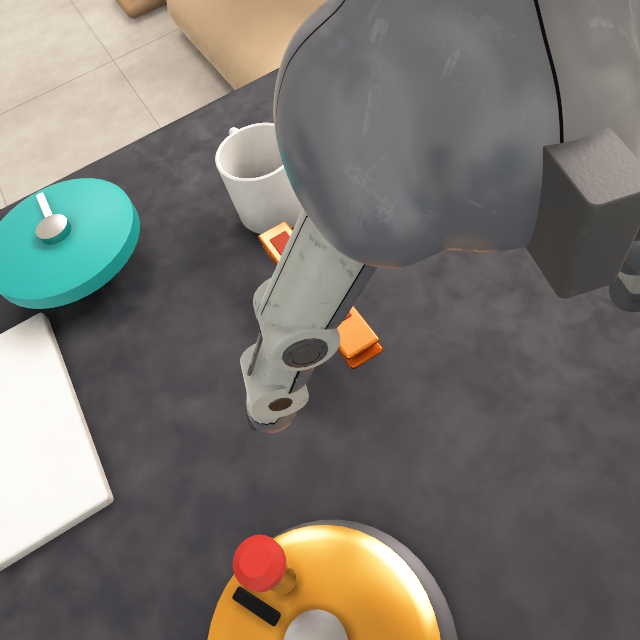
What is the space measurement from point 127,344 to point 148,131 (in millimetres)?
1679

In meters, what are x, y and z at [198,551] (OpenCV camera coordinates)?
(-0.103, 0.197, 0.489)

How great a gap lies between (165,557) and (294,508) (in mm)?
117

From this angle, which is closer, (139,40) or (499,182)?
(499,182)

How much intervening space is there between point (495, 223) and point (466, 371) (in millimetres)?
421

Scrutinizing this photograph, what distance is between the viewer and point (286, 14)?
6.358ft

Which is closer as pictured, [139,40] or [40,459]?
[40,459]

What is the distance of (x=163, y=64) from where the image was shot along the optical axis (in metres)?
2.301

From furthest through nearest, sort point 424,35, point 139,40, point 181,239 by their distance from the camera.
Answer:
point 139,40 > point 181,239 > point 424,35

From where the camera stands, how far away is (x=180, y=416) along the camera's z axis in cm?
56.1

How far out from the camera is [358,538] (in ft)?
1.398

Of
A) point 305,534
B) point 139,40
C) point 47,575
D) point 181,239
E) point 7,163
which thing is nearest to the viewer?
point 305,534

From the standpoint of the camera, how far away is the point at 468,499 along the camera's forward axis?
0.475m

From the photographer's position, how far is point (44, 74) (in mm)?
2412

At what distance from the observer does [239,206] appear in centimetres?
63.9

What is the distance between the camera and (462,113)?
120 millimetres

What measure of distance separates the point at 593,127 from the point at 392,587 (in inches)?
14.36

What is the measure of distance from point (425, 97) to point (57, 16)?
3.139 m

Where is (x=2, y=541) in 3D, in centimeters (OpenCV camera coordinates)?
(-28.2, 19.7, 50.9)

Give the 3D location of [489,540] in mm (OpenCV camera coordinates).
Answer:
(134, 175, 455)

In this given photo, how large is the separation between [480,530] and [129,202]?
0.497 meters

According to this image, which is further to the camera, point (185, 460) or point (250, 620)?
point (185, 460)

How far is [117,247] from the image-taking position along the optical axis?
2.019 feet
